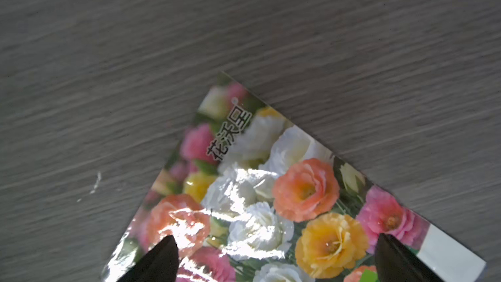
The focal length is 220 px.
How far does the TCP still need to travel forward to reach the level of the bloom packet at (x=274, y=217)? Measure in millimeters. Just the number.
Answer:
16
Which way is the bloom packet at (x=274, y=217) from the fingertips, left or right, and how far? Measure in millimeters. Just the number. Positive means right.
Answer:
-5
